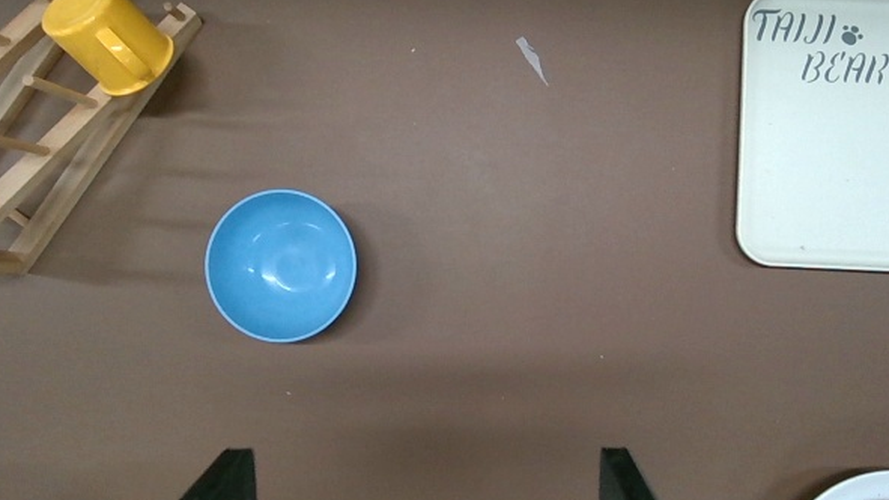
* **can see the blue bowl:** yes
